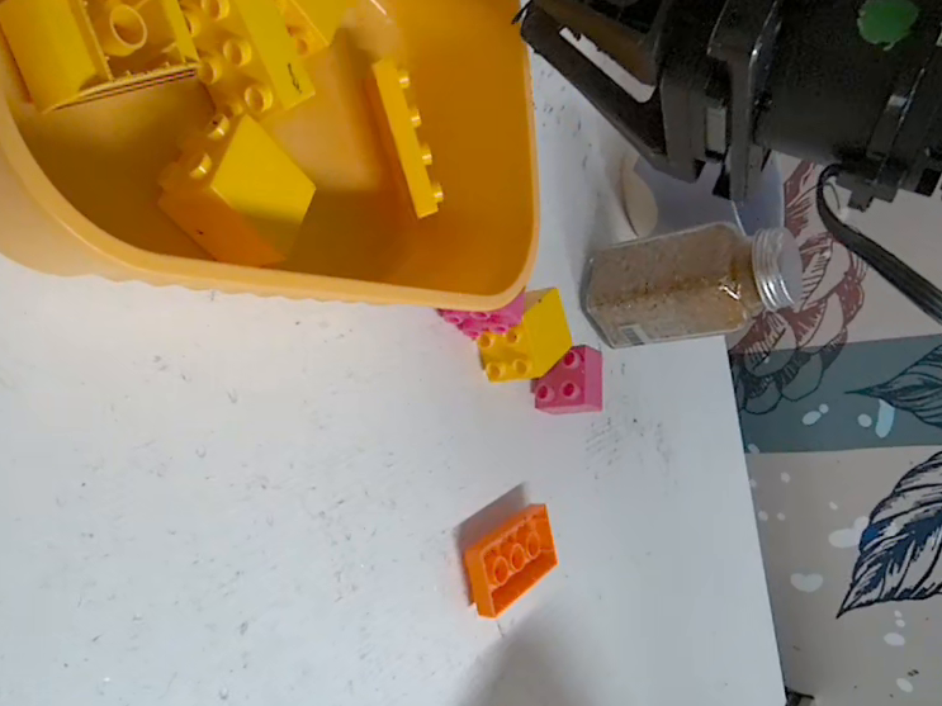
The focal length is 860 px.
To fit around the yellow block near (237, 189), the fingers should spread 5 cm.
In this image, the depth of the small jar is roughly 49 cm.
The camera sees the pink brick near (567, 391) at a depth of 46 cm.
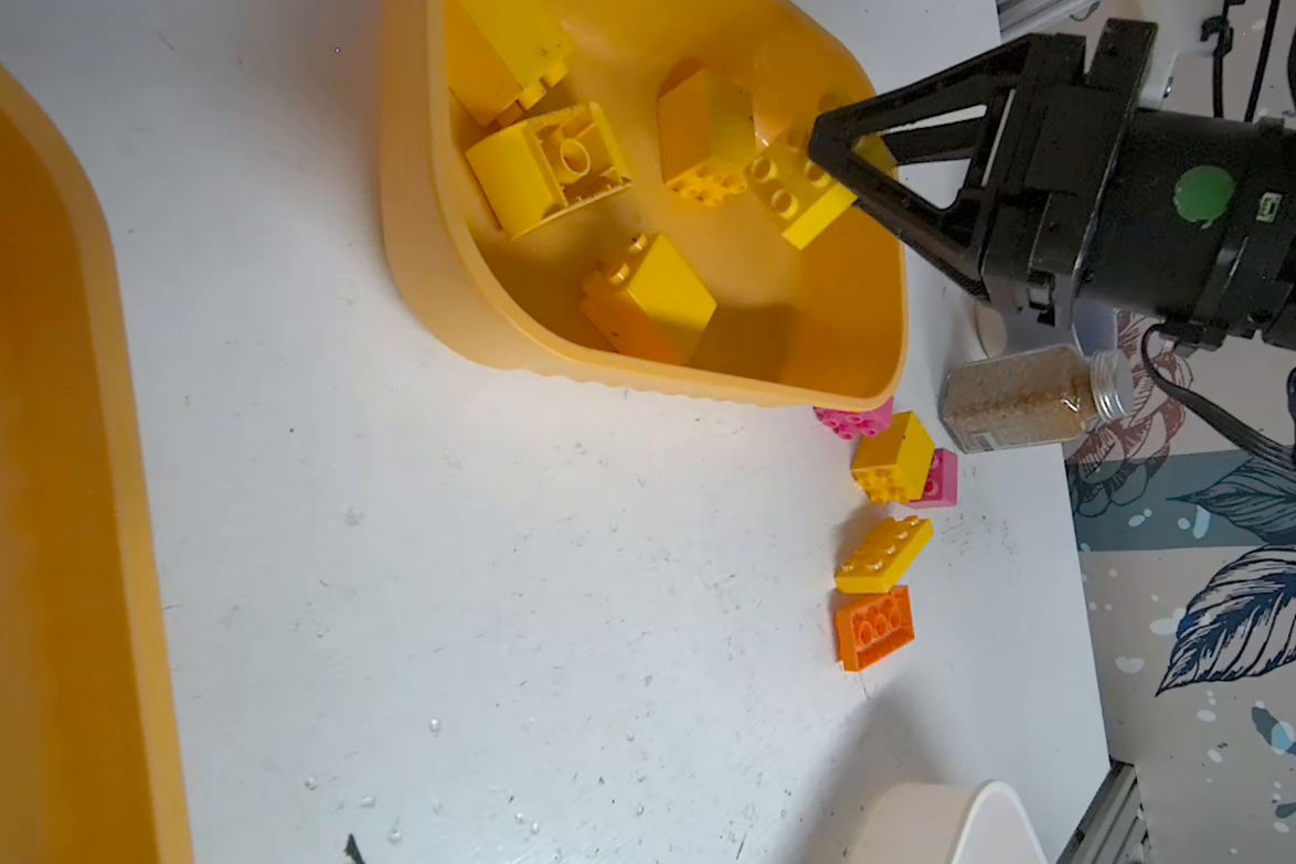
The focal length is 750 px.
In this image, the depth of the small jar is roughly 49 cm.
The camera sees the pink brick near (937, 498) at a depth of 46 cm.
